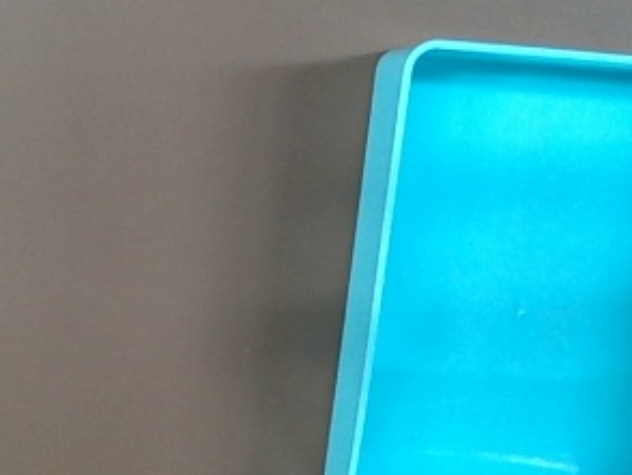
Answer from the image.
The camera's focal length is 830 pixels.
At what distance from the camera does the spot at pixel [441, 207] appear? 52.2 cm.
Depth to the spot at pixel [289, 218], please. 50.9 cm.
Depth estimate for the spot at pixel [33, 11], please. 45.5 cm.
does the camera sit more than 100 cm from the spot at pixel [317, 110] Nope.
